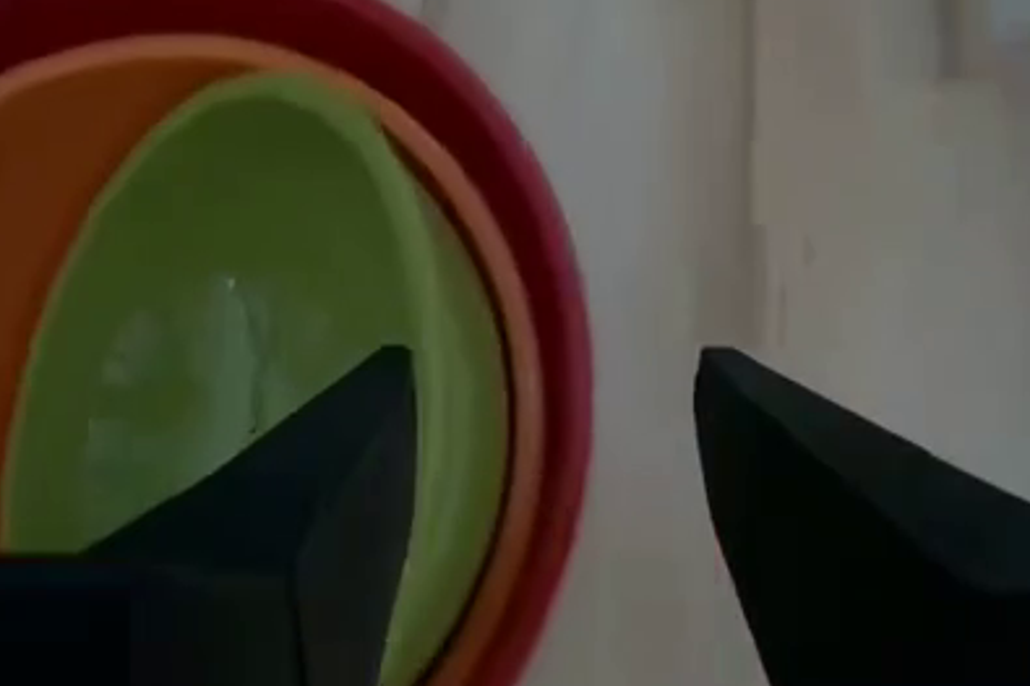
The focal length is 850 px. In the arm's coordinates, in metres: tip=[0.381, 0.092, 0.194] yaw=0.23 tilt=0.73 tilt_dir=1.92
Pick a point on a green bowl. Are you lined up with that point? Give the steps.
Green bowl: at (269, 259)
Where the gripper would land if it went straight down: (560, 470)
Error right in the picture ≈ -0.089 m
Error up in the picture ≈ 0.068 m
Picture right, in the arm's axes = (cos(yaw), sin(yaw)) = (cos(0.23), sin(0.23)) = (0.974, 0.228)
Picture up, in the arm's axes = (-sin(yaw), cos(yaw)) = (-0.228, 0.974)
Move = error right × picture right + error up × picture up = -0.089 × (0.974, 0.228) + 0.068 × (-0.228, 0.974) = (-0.102, 0.046) m
Target = tip + move = (0.381, 0.092) + (-0.102, 0.046) = (0.279, 0.138) m
Distance to move = √((-0.102)² + 0.046²) = 0.112 m
Lined up (within 0.02 m)? 0.112 ≥ 0.02, so no
